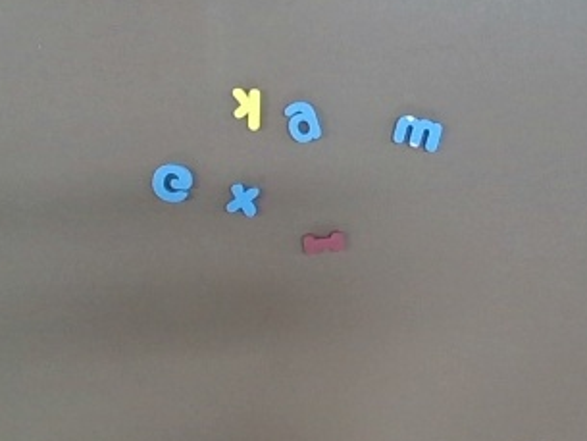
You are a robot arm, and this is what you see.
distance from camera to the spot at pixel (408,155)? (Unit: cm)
approximately 60.9 centimeters
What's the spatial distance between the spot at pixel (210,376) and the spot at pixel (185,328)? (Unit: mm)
approximately 49 millimeters
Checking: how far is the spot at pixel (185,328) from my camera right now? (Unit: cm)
approximately 66.1 centimeters
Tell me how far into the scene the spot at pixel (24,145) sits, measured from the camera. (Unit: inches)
approximately 25.1 inches
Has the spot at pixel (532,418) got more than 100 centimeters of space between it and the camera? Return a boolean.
false
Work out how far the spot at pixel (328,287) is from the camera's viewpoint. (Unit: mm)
approximately 641 millimeters
